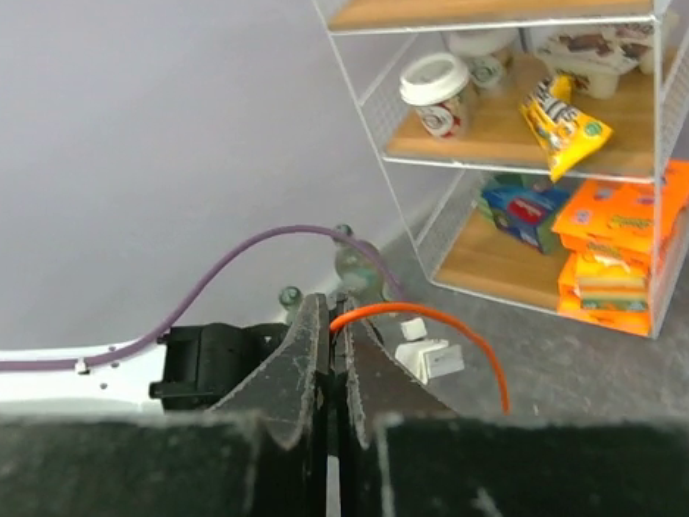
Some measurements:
How far from the camera would you say the spot at pixel (626, 398) is? Tell me briefly. Answer: Roughly 632 mm from the viewpoint.
camera to the spot at pixel (395, 128) distance pls
Tell me briefly. Answer: The depth is 692 mm.
How far is the spot at pixel (2, 491) from the spot at pixel (447, 24)? Tell me briefly. Answer: Estimated: 512 mm.
Pick the nearer of the spot at pixel (657, 435) and the spot at pixel (52, 213). Tell me briefly. Answer: The spot at pixel (657, 435) is nearer.
Which object lies further away from the lens, the spot at pixel (2, 491) or the spot at pixel (447, 24)? Tell me briefly. Answer: My answer is the spot at pixel (447, 24).
Report the depth value at the spot at pixel (484, 60). Tell me briefly. Answer: The camera is 619 mm from the spot at pixel (484, 60).
